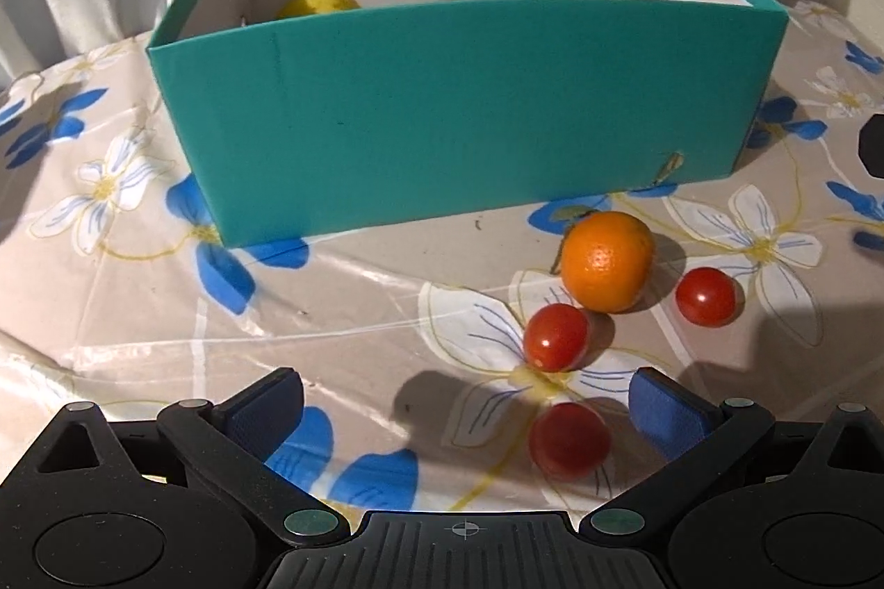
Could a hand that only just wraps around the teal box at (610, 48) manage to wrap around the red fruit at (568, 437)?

yes

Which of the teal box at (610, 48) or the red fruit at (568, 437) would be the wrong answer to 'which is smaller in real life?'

the teal box

